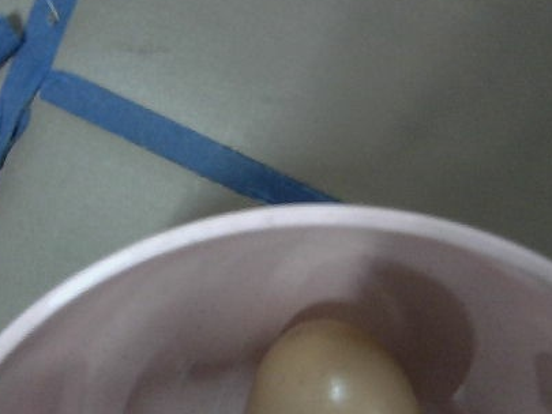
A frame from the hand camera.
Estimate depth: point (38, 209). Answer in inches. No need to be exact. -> 7 inches
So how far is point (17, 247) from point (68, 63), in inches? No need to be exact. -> 2 inches
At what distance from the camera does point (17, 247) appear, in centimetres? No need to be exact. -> 17 centimetres
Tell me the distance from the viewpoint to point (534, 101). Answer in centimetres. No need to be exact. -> 16 centimetres
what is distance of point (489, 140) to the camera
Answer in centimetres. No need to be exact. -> 17 centimetres
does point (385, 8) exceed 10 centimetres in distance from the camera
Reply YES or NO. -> YES
